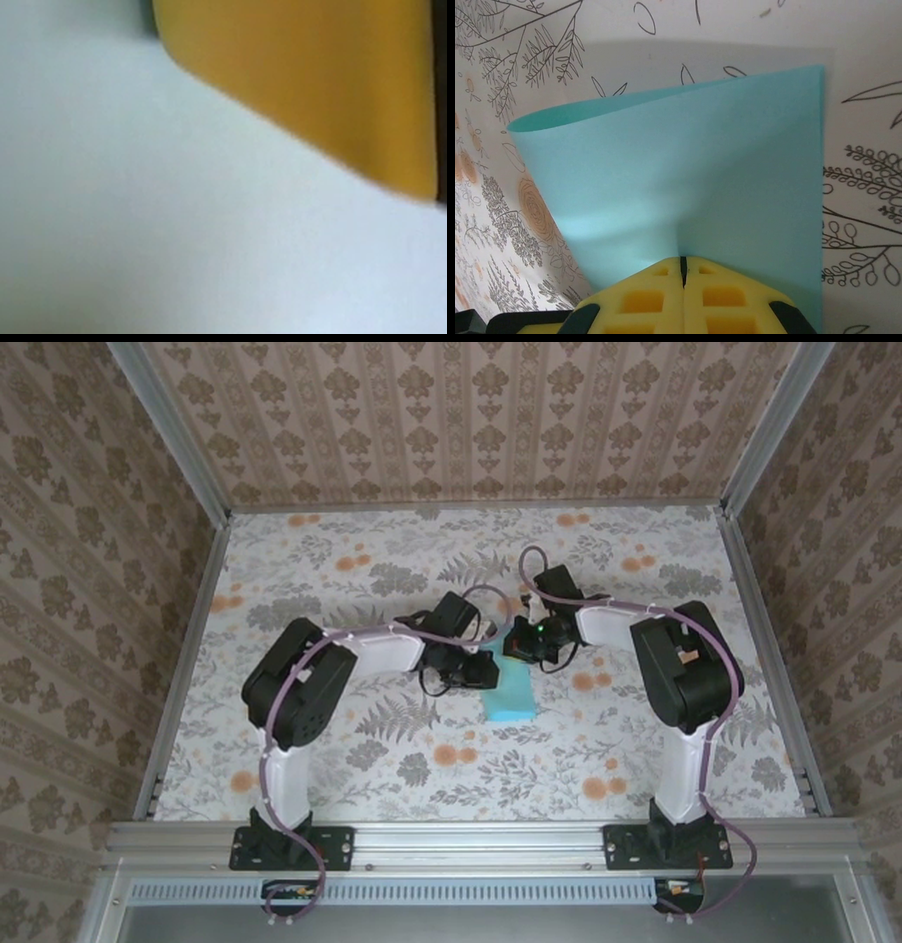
1. I'd like the distance from the camera to pixel <111, 329>. Round it.
3 inches
2. I'd like the distance from the camera to pixel <158, 213>. Round it.
3 inches
3. I'd like the distance from the camera to the pale blue paper located at <7, 232>. Round it.
3 inches
4. I'd like the distance from the camera to pixel <106, 186>. Round it.
3 inches
5. I'd like the distance from the camera to pixel <154, 173>. Round it.
3 inches
6. I'd like the distance from the camera to pixel <4, 137>. Round it.
3 inches
